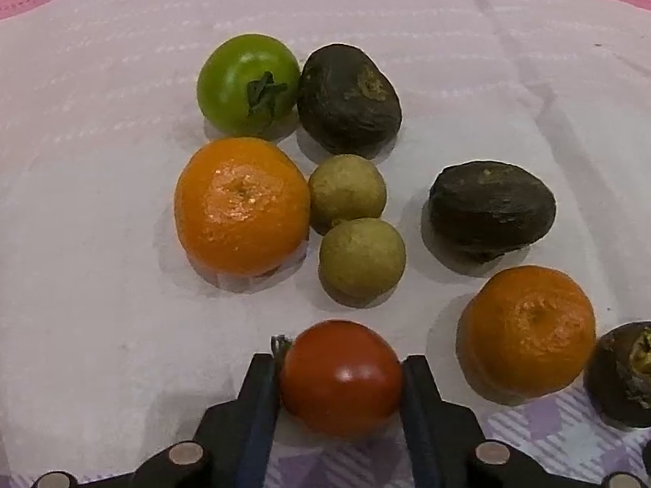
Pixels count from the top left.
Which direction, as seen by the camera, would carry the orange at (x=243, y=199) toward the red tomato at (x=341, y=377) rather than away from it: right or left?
right
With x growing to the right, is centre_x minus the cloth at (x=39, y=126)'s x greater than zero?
yes
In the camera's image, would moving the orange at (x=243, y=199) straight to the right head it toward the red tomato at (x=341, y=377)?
yes
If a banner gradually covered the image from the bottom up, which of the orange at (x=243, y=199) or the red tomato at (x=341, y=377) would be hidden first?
the red tomato
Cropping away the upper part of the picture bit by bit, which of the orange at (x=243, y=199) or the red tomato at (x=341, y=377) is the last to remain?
the red tomato
